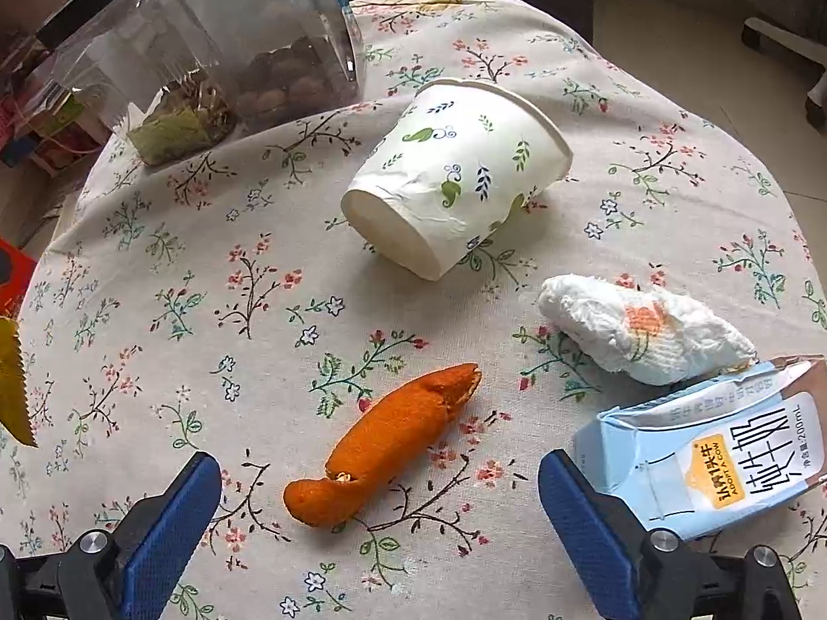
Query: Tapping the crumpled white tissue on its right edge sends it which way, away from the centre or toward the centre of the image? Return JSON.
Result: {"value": "toward the centre"}
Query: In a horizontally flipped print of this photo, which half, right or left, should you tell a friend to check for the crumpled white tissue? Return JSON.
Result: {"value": "left"}
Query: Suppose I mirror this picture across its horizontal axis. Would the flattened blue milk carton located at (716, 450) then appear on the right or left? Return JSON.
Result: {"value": "right"}
